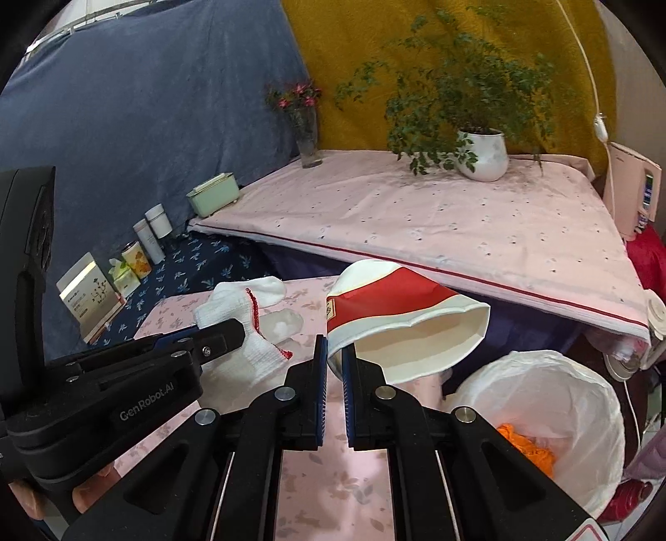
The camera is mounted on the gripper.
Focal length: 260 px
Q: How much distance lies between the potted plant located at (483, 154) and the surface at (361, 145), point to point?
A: Approx. 68 cm.
